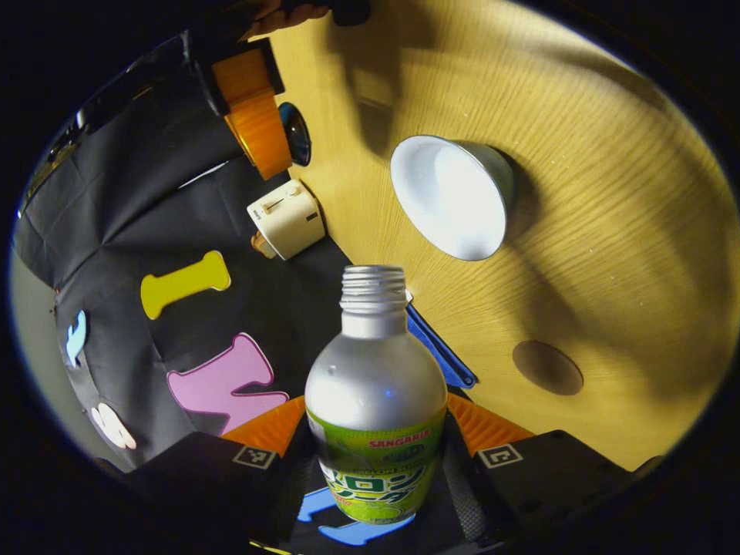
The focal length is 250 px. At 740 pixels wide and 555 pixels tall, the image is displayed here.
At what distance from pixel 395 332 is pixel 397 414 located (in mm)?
36

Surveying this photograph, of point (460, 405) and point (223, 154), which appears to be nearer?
point (460, 405)

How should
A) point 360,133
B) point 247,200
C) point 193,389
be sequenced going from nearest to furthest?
point 360,133 < point 193,389 < point 247,200

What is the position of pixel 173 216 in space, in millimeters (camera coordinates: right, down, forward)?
(-547, -196, 505)

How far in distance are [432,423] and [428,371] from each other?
25 mm

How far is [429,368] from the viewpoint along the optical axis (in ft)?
0.297

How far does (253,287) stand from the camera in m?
0.567

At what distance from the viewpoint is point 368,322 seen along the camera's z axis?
0.090 meters

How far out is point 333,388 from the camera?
0.271 feet

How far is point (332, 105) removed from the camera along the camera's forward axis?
21.2 centimetres

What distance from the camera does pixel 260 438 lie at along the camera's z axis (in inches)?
2.82

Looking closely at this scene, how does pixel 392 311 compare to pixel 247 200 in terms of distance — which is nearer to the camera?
pixel 392 311

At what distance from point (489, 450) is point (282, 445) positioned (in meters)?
0.077

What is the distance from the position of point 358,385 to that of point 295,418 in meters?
0.047

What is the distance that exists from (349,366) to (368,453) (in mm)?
43

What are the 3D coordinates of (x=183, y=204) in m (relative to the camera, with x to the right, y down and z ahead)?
(-0.521, -0.235, 0.514)

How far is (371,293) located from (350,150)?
254 millimetres

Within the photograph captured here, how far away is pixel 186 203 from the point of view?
0.518 metres

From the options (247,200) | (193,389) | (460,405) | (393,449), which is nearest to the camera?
(393,449)

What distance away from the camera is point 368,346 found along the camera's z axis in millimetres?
89

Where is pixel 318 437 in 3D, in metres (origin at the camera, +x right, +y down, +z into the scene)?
(-0.022, 0.077, 0.083)

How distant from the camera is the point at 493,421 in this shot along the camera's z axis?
0.275ft

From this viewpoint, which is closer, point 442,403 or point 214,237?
point 442,403
